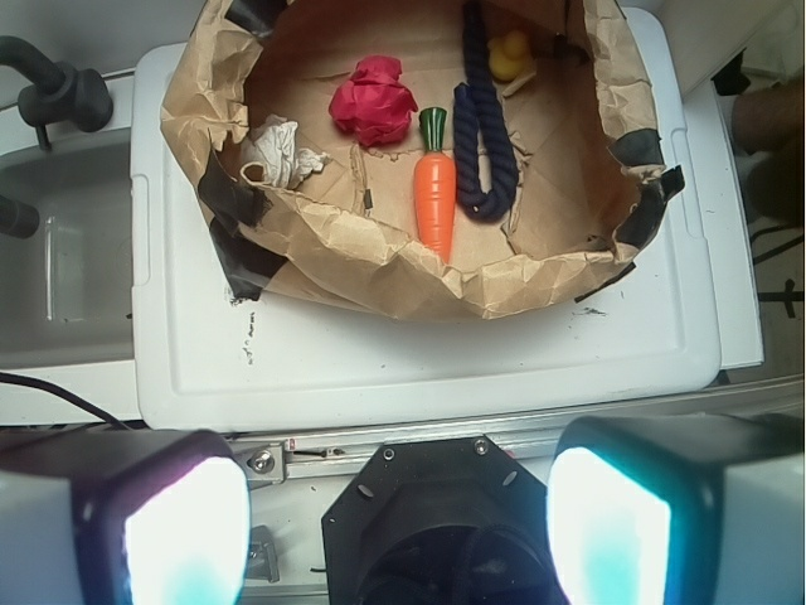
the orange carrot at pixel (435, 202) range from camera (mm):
275
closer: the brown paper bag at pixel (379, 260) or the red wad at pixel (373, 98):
brown paper bag
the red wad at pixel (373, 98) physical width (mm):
50
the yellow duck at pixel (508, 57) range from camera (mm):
285
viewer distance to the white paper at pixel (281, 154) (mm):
257
